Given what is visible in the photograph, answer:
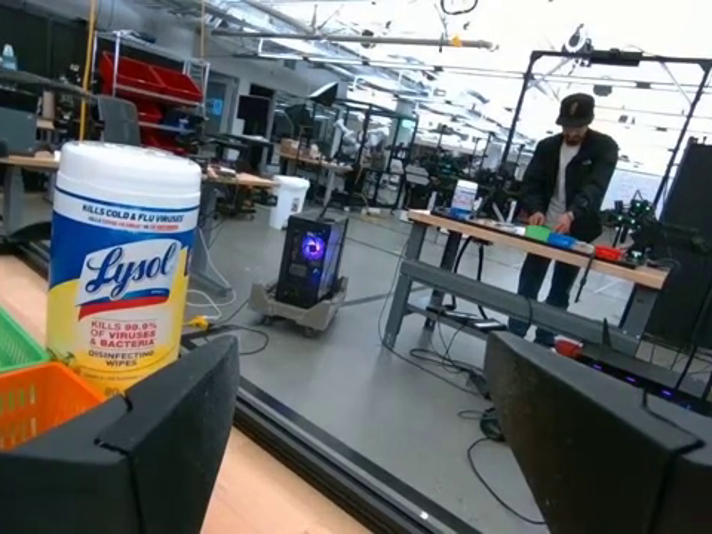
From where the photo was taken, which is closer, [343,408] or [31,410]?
[31,410]

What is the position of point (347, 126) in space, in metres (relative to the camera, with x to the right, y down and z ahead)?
(-0.100, -1.509, 5.195)

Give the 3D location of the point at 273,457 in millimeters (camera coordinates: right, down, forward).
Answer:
(-69, 159, 394)

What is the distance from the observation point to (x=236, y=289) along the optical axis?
3060 millimetres

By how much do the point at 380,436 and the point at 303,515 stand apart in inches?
66.63

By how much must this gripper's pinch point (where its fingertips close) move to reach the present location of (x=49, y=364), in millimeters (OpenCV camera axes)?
(-225, 52, 221)

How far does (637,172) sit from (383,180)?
2.282 m

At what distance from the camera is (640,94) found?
3909 millimetres

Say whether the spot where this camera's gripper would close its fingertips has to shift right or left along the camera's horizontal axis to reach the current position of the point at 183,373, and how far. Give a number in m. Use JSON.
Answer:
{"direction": "left", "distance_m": 0.030}

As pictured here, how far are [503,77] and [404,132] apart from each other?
1069mm

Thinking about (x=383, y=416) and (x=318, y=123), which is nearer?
(x=383, y=416)

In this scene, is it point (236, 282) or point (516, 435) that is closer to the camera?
point (516, 435)

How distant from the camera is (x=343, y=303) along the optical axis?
3.348 m

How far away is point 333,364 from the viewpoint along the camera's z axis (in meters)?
2.461

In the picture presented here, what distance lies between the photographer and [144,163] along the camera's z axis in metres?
0.320

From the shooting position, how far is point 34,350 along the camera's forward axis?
1.158 feet

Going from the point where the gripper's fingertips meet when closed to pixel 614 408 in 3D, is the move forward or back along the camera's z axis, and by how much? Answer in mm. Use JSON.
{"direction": "back", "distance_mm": 38}

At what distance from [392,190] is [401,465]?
3.700m

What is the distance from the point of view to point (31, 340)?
36.1 centimetres

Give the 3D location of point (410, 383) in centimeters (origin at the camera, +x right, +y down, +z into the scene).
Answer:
(26.8, 59.2, 247.2)

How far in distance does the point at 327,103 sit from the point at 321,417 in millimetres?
3826

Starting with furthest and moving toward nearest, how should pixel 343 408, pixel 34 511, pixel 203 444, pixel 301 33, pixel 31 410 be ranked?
pixel 301 33
pixel 343 408
pixel 31 410
pixel 203 444
pixel 34 511

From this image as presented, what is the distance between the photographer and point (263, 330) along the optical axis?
2.654m

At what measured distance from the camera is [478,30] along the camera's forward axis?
4.624 metres

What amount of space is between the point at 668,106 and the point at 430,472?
11.624 feet

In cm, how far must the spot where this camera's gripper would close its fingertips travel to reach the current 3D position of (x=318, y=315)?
269.0

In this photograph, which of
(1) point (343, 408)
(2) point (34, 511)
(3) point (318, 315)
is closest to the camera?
(2) point (34, 511)
